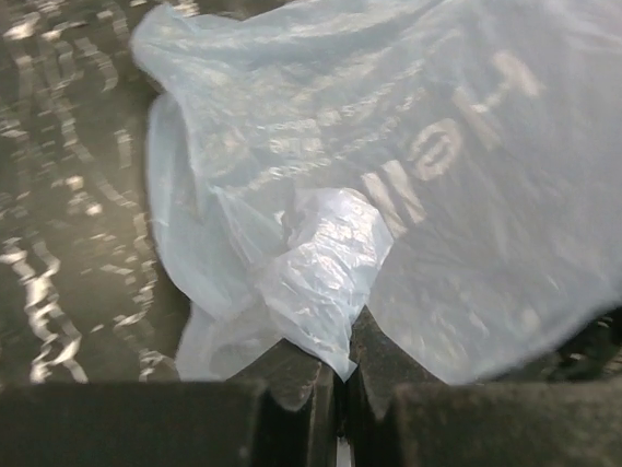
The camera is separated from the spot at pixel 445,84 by 24.3 centimeters.
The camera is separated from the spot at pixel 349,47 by 24.7 centimeters.
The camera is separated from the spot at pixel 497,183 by 23.2 centimeters.
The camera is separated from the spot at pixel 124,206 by 34.8 centimeters.
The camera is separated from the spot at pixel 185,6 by 38.3 centimeters.
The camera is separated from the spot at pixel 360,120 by 24.2 centimeters.
